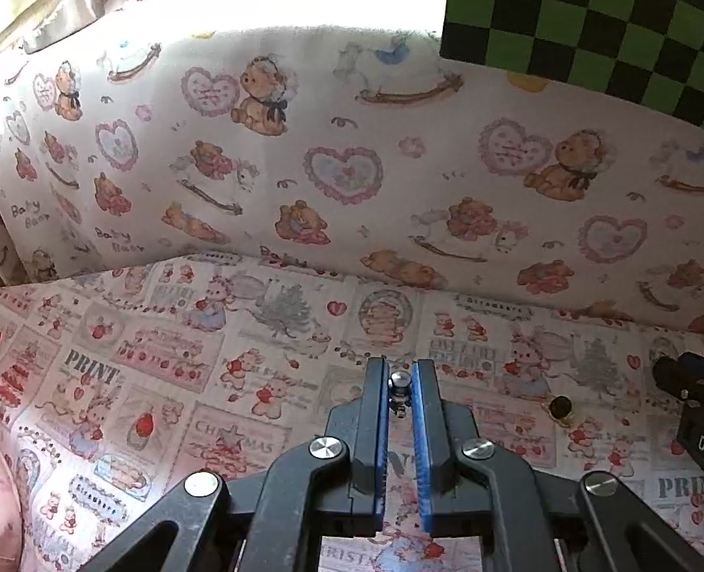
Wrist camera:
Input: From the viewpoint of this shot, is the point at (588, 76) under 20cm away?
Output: Yes
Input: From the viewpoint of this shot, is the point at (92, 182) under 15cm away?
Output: No
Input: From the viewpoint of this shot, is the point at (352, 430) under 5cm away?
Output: No
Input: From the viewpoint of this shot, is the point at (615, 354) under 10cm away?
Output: No
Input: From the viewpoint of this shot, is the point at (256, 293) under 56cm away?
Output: Yes
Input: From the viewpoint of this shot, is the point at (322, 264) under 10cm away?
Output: No
